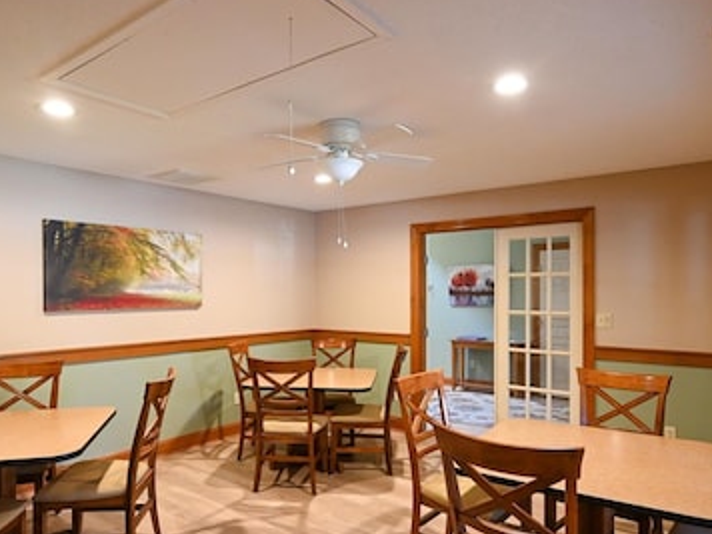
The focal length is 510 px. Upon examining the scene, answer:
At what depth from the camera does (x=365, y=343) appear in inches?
218

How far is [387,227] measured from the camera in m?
5.44

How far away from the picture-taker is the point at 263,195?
497 cm

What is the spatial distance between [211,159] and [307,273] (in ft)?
7.96

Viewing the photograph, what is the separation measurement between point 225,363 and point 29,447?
271cm

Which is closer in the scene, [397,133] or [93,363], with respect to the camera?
[397,133]

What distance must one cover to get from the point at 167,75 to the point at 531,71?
61.8 inches

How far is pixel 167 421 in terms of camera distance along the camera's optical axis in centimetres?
439

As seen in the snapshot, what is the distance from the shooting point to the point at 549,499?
1893 mm

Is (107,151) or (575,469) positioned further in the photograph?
(107,151)

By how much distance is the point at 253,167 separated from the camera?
12.9ft

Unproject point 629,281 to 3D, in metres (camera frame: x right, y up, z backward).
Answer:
(2.14, -0.13, -4.08)

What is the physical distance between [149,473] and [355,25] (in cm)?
240

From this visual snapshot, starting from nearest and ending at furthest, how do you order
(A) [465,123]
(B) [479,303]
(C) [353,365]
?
(A) [465,123] → (C) [353,365] → (B) [479,303]

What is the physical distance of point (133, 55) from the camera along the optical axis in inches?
82.4

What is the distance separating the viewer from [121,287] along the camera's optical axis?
4.18 meters

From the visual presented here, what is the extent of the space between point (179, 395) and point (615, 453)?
3.60m

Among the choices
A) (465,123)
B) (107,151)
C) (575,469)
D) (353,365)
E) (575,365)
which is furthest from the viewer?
(353,365)

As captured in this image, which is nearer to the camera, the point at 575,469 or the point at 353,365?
the point at 575,469

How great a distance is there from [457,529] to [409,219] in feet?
12.6

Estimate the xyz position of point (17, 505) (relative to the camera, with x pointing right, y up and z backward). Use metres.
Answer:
(-1.53, -1.08, -2.20)

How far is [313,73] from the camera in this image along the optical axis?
2260 mm

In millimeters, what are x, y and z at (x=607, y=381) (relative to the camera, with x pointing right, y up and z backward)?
(1402, -650, -2870)
